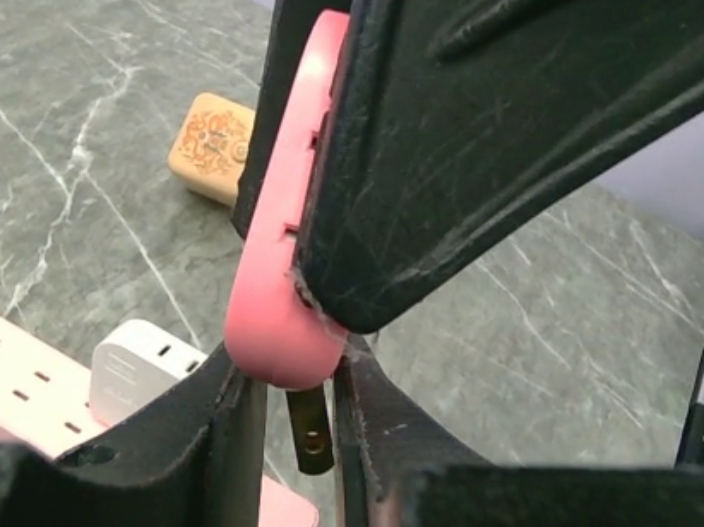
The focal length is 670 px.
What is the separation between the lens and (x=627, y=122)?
0.276 ft

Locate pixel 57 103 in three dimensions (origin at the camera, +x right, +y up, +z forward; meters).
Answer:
(-0.226, 0.123, 0.504)

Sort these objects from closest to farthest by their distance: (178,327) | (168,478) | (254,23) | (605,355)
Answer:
(168,478), (178,327), (605,355), (254,23)

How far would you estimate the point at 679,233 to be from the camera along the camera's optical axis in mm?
634

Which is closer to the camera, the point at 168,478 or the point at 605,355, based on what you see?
the point at 168,478

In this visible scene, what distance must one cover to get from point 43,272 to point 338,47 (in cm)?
33.0

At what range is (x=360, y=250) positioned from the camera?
8.2 cm

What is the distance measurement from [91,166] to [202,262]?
0.380ft

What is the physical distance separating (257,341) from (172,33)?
0.630 metres

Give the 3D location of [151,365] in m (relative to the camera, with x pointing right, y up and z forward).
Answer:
(-0.074, -0.038, 0.246)

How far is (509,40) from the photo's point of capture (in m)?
0.081

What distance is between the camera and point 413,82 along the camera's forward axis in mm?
80

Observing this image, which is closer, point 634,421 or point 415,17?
point 415,17

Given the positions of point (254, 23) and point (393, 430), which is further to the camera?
point (254, 23)

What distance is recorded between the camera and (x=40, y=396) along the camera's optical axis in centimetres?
28.6

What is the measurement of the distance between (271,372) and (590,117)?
0.054 m

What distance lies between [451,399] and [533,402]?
0.181 ft

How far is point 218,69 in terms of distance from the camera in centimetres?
62.1

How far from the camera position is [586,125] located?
0.085 meters

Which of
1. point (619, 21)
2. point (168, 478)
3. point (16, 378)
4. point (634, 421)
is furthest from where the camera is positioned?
point (634, 421)

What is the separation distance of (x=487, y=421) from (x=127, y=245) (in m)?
0.240

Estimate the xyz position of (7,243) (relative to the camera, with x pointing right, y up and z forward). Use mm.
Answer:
(-201, 11, 383)

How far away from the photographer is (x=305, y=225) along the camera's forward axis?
0.281 feet
